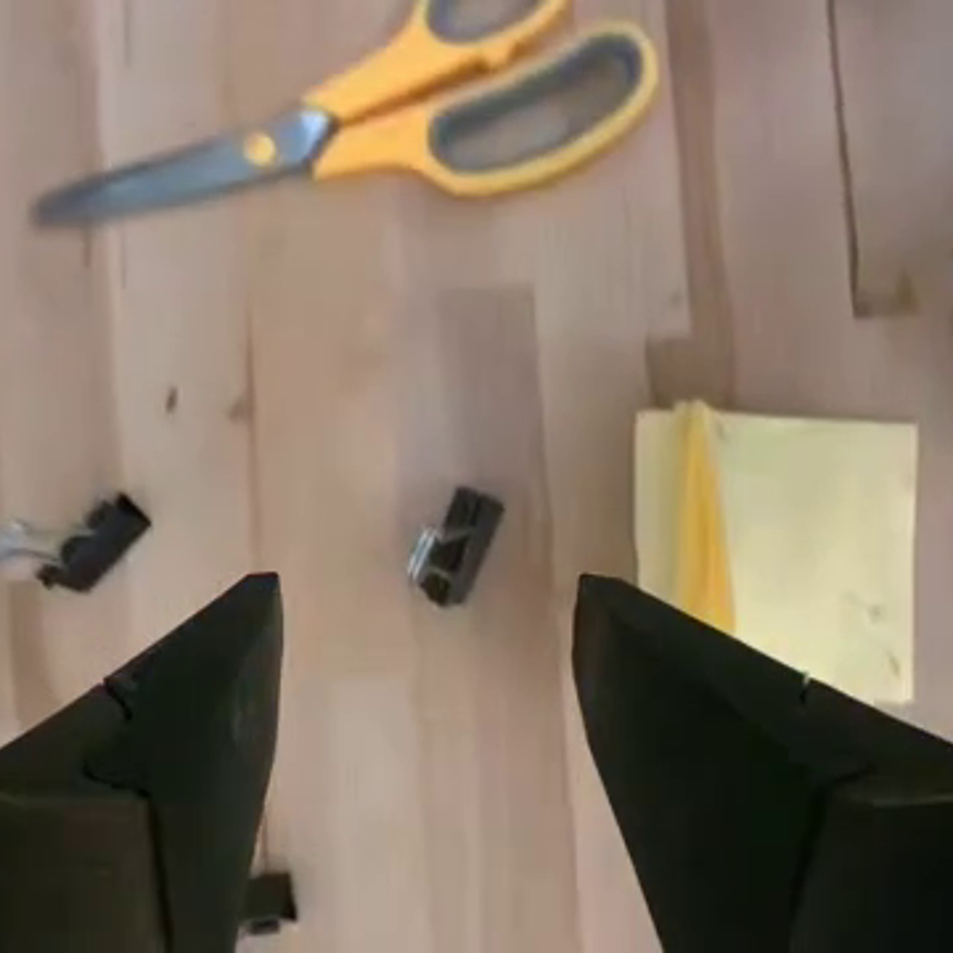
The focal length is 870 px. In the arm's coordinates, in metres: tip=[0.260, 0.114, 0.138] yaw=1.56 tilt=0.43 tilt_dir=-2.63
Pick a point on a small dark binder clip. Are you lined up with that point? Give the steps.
Small dark binder clip: pixel (451, 546)
Spot straight below the gripper: (512, 535)
Offset right in the image: about -0.018 m
Offset up in the image: about -0.003 m
Image right, in the arm's axes = (cos(yaw), sin(yaw)) = (cos(1.56), sin(1.56)) = (0.011, 1.000)
Image up, in the arm's axes = (-sin(yaw), cos(yaw)) = (-1.000, 0.011)
Move = offset right * image right + offset up * image up = -0.018 * (0.011, 1.000) + (-0.003) * (-1.000, 0.011) = (0.003, -0.018) m
New position = tip + move = (0.260, 0.114) + (0.003, -0.018) = (0.263, 0.096) m
Distance to move = sqrt(0.003^2 + (-0.018)^2) = 0.018 m
Lined up (within 0.02 m)? 0.018 < 0.02, so yes
